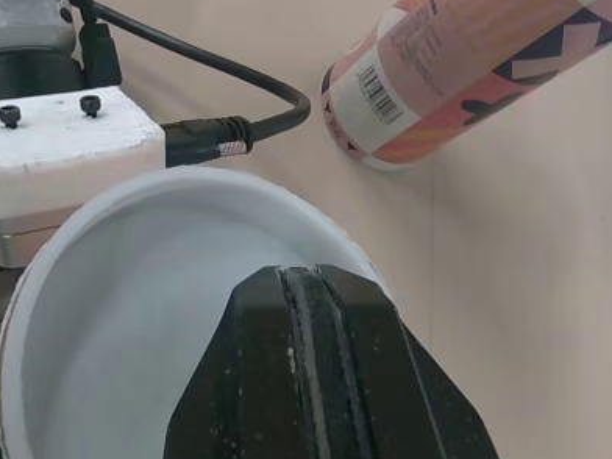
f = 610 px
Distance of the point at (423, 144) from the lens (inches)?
11.8in.
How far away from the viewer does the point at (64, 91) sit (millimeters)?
The point at (64, 91) sits about 196mm away.
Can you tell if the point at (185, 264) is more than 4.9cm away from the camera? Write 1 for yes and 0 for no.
1
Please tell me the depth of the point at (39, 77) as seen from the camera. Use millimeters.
Maybe 189mm.
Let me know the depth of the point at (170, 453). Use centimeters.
Estimated at 6.2cm.
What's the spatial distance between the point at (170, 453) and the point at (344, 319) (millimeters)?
25mm
